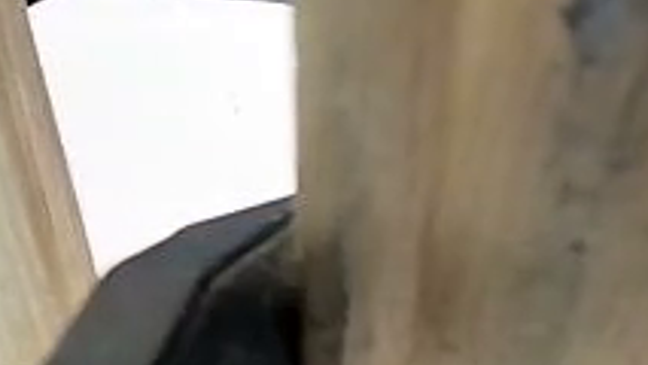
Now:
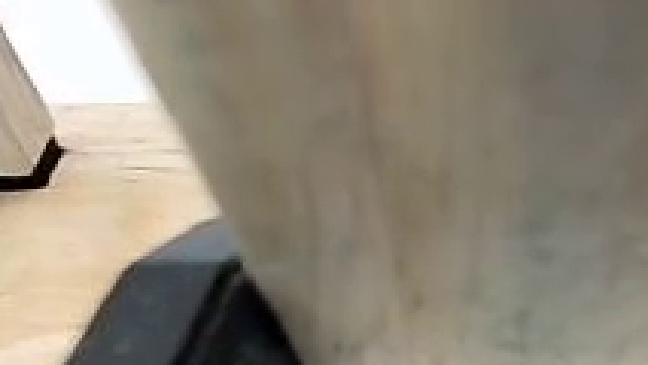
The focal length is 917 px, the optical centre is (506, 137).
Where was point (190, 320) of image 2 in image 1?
on the gripper
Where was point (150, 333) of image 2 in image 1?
on the gripper
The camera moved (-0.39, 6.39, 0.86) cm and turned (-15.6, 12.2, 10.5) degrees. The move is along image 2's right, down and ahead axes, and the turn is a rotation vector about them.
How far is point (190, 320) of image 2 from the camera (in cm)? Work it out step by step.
In image 1: it moves with the camera, so can't triangulate
Estimated depth ~ 6.7 cm
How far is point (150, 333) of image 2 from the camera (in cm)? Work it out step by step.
In image 1: it moves with the camera, so can't triangulate
Estimated depth ~ 6.6 cm
